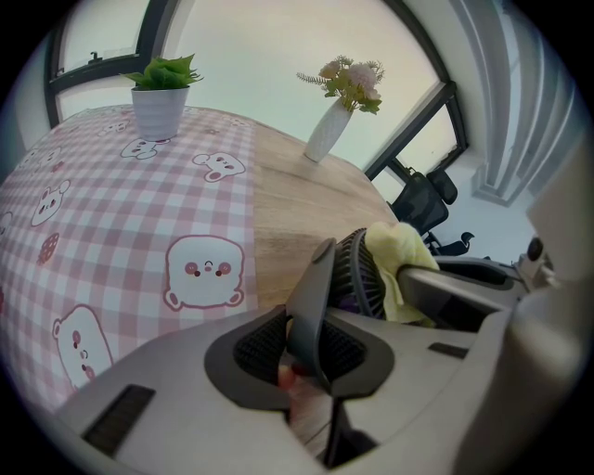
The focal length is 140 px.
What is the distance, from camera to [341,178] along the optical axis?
1.411 feet

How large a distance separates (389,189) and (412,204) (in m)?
0.468

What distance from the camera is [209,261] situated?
0.127m

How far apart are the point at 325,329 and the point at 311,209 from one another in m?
0.207

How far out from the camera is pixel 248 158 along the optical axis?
0.831ft

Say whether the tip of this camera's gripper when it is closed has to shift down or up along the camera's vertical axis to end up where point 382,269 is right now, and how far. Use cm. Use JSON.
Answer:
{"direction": "up", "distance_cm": 2.7}

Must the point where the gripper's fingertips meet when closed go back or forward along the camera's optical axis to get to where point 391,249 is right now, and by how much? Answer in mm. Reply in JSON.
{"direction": "back", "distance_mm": 19}

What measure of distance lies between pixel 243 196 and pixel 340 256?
157mm

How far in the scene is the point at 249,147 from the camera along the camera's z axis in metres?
0.277

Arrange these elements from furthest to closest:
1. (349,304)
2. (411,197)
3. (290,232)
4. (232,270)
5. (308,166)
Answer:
(411,197) > (308,166) > (290,232) > (232,270) > (349,304)

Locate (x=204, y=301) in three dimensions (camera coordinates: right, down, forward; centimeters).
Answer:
(-8.2, 5.7, 10.7)

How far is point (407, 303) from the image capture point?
3.46 inches

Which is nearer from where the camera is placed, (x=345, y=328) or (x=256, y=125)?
(x=345, y=328)

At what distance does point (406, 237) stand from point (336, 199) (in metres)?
0.256

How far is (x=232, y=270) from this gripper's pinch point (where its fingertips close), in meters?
0.079

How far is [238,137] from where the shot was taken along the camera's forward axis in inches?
11.24

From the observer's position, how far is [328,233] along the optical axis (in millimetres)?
240

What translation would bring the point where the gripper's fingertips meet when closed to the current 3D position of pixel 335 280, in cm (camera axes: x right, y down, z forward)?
(2.7, -1.6, 0.7)

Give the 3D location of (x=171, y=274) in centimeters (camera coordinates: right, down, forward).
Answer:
(-11.5, 3.3, 10.3)

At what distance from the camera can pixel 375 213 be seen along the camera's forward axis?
416mm

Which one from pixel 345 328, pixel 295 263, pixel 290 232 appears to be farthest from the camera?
pixel 290 232

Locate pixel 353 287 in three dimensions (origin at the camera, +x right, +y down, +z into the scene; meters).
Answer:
(0.049, 0.041, 0.110)

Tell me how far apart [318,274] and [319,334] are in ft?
0.154

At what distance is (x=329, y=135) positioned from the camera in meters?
0.333

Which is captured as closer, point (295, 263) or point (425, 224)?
point (295, 263)

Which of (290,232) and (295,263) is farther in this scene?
(290,232)

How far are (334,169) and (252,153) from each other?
30.0cm
